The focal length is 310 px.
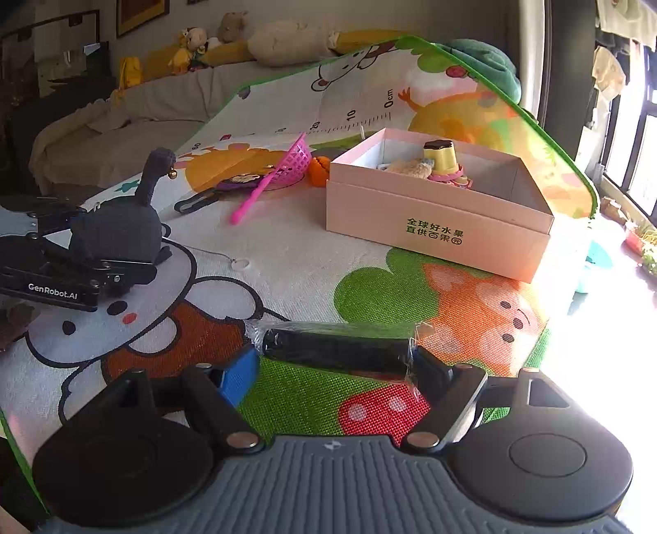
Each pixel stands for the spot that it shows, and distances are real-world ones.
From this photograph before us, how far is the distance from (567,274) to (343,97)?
617mm

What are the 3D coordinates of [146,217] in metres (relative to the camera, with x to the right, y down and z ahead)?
(-0.139, -0.045, 0.196)

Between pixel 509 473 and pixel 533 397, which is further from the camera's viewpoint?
pixel 533 397

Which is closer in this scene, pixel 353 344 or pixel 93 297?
pixel 353 344

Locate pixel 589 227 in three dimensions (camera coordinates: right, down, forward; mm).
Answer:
(332, -65, 287)

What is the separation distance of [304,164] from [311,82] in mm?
551

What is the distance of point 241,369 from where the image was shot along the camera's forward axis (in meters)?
0.10

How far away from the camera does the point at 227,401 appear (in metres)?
0.07

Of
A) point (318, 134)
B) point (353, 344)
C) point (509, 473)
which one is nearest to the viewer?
point (509, 473)

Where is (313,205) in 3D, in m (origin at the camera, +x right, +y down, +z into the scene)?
(-0.021, -0.079, 0.331)

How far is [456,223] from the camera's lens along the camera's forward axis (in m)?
0.23

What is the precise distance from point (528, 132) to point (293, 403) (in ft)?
1.65

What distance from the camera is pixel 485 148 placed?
1.116 feet

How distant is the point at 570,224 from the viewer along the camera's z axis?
11.88 inches

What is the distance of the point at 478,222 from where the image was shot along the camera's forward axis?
0.22 meters

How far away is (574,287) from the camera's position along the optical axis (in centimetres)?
22.3

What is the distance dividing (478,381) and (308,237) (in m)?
0.22

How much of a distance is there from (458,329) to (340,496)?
176 mm

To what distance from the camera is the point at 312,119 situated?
0.69 meters

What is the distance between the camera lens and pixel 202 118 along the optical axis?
1330mm

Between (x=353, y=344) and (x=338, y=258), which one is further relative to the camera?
(x=338, y=258)

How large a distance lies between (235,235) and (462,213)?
8.05 inches

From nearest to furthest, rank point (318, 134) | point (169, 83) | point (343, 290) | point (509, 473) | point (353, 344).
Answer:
point (509, 473) → point (353, 344) → point (343, 290) → point (318, 134) → point (169, 83)
